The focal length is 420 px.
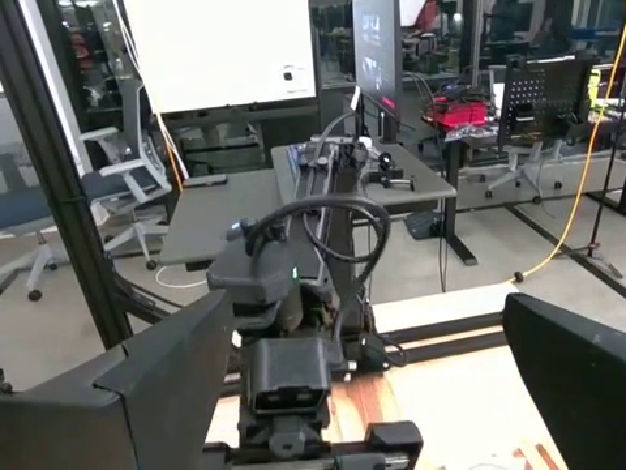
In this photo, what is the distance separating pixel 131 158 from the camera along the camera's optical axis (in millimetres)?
2781

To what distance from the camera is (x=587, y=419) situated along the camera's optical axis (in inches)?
2.90

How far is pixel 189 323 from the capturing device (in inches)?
3.30

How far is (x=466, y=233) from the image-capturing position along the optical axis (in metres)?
2.880

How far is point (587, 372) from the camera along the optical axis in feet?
0.240

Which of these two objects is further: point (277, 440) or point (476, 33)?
point (476, 33)

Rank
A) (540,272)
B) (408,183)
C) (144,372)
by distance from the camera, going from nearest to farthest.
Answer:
(144,372) < (408,183) < (540,272)

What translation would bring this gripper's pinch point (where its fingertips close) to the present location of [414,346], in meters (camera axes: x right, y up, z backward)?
(0.173, -0.190, -0.673)

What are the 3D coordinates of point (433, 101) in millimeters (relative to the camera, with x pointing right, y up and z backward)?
(780, 862, -2673)

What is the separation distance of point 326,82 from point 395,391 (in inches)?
116.98

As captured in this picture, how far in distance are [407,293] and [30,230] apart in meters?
2.287

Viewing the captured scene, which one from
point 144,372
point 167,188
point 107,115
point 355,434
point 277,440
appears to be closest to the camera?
point 144,372

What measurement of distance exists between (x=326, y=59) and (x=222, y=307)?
341.9cm

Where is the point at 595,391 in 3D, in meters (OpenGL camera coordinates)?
(0.050, -0.028, -0.072)

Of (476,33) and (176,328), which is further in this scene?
(476,33)

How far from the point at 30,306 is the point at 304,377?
2836mm

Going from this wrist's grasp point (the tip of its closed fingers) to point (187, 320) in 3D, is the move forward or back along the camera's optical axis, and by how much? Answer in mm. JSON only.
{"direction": "back", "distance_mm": 23}

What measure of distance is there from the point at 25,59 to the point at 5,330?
242.0cm

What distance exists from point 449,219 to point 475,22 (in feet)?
5.472

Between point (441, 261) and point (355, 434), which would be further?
point (441, 261)

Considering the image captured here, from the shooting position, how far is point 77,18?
116.51 inches

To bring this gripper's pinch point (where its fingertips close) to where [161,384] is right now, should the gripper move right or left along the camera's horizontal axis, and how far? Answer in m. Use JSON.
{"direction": "left", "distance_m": 0.042}

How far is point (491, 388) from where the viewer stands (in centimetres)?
68.3

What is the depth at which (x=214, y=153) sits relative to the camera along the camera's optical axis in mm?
3316

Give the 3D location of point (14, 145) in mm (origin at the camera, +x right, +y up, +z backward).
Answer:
(-1847, 556, -2720)

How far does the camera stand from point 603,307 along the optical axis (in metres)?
2.057

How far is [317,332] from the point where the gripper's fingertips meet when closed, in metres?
0.274
